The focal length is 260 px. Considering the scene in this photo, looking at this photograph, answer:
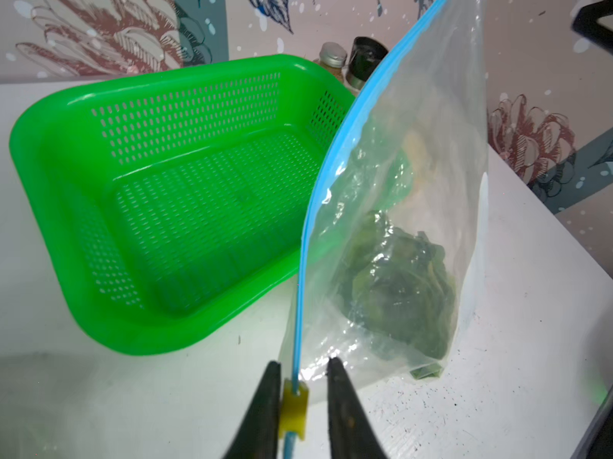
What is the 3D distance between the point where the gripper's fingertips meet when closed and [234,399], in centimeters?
20.2

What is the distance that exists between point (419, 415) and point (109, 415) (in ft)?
1.016

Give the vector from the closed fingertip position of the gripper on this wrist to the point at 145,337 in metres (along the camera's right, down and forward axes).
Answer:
(-0.108, 0.020, 0.079)

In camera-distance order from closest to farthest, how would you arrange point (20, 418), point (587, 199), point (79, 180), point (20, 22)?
point (20, 418)
point (79, 180)
point (20, 22)
point (587, 199)

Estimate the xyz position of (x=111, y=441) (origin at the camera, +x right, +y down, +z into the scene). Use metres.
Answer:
(-0.164, 0.166, 0.216)

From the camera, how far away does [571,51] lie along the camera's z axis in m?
0.523

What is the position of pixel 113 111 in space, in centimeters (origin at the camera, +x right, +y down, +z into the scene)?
(-21.0, -12.0, 27.3)

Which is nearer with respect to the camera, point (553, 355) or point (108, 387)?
point (108, 387)

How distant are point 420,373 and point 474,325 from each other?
12.5 centimetres

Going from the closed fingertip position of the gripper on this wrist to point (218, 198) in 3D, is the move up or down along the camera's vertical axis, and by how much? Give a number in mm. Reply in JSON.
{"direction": "up", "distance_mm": 88}

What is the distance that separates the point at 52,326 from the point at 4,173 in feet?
0.614

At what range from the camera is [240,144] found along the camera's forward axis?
0.398 meters

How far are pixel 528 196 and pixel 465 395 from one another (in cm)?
45.6

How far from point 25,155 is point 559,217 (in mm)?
921

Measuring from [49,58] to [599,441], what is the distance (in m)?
0.903

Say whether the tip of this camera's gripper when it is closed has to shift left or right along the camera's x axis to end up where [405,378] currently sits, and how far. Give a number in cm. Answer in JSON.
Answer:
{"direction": "right", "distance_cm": 11.9}

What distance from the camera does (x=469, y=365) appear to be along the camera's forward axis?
13.49 inches

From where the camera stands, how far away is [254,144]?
0.407 metres

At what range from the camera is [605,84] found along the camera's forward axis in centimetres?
50.0

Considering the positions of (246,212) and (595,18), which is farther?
(246,212)

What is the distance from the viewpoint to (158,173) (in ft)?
1.105

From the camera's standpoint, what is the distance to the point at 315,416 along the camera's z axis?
0.267 m

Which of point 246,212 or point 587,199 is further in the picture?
point 587,199

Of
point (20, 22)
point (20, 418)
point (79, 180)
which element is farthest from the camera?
point (20, 22)

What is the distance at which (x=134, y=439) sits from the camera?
0.220 metres

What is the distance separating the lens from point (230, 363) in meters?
0.266

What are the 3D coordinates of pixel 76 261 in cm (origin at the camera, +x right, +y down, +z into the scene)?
(-16.8, 2.2, 18.4)
